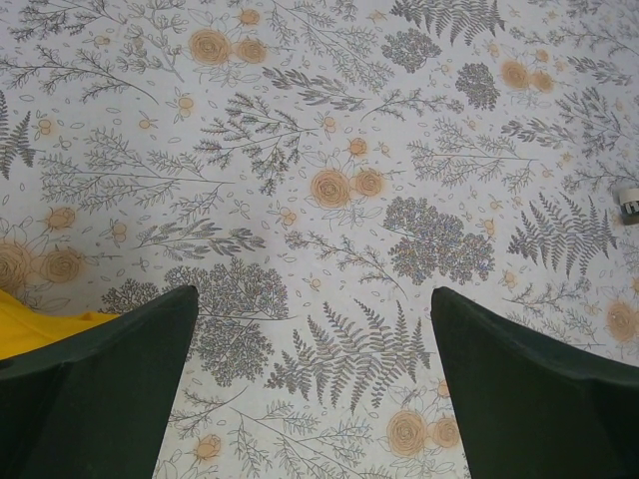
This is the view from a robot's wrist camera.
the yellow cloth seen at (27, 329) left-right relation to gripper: Left
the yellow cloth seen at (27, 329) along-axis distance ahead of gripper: 1 inch
